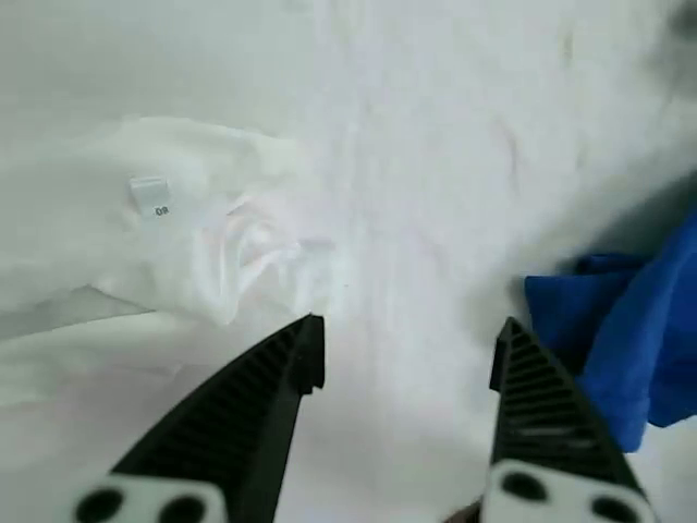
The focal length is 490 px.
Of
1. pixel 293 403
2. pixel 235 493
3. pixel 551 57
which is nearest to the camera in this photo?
pixel 235 493

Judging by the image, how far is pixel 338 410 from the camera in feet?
0.81

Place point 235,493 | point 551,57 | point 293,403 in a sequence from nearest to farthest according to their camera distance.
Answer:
1. point 235,493
2. point 293,403
3. point 551,57

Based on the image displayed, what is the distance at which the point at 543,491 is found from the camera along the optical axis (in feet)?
0.24

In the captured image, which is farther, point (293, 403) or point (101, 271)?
point (101, 271)

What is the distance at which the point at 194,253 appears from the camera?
0.602 ft

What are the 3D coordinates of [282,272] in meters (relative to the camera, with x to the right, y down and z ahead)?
(-0.029, 0.005, 0.217)

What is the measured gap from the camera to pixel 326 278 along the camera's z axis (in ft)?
0.72

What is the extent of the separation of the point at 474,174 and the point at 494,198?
1.4 centimetres

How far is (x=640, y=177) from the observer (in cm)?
20.2

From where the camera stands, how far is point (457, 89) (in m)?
0.19

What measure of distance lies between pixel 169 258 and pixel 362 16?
0.12 metres

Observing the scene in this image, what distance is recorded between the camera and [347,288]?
222 mm

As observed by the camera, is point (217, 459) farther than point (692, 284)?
No

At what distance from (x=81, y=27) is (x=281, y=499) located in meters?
0.24

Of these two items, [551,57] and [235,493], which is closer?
[235,493]

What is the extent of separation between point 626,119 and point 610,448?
15.5 centimetres

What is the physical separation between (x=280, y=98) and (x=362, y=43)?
38 mm

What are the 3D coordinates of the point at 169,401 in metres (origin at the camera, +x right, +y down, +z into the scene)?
(-0.089, 0.070, 0.247)

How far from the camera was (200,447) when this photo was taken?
0.09 meters

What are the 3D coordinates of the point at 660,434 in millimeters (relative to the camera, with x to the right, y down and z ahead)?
(157, 87, 248)

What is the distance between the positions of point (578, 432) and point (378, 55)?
151mm

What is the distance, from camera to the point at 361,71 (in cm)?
19.0
